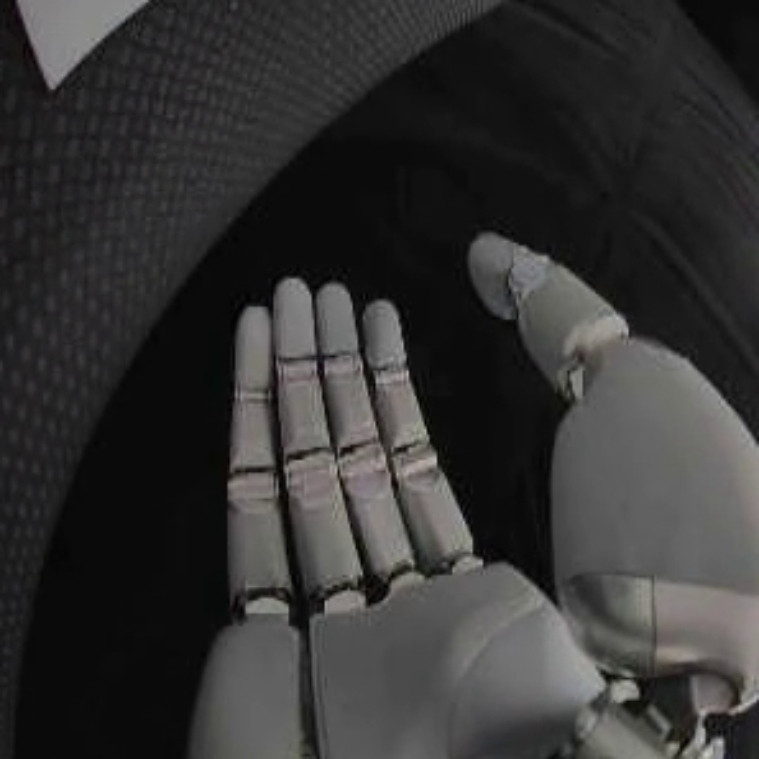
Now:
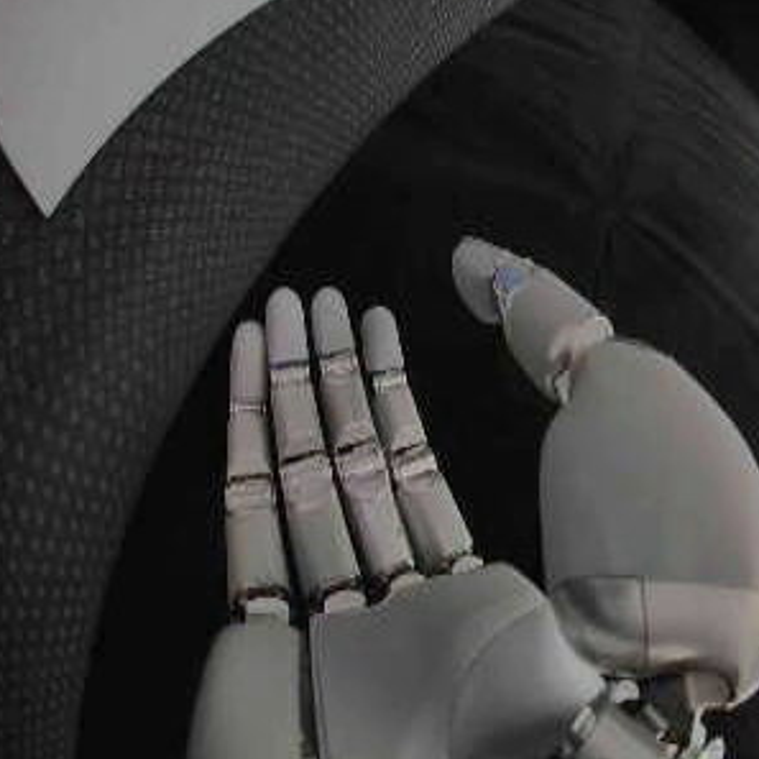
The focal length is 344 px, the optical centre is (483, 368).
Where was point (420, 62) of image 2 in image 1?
[441, 20]
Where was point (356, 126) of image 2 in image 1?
[369, 69]
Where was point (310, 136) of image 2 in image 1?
[321, 68]
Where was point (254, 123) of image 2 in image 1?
[266, 41]
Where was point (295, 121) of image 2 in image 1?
[308, 49]
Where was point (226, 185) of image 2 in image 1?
[230, 98]
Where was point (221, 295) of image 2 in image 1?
[210, 210]
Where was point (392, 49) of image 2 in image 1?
[414, 0]
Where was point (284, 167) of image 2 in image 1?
[292, 93]
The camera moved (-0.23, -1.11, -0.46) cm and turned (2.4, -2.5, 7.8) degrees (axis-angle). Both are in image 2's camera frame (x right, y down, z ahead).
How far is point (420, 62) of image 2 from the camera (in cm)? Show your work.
Match in image 1: (441, 20)
Lens distortion: too large to triangulate
Depth ≈ 31.5 cm
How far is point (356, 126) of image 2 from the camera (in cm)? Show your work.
Match in image 1: (369, 69)
Lens distortion: too large to triangulate
Depth ≈ 26.5 cm
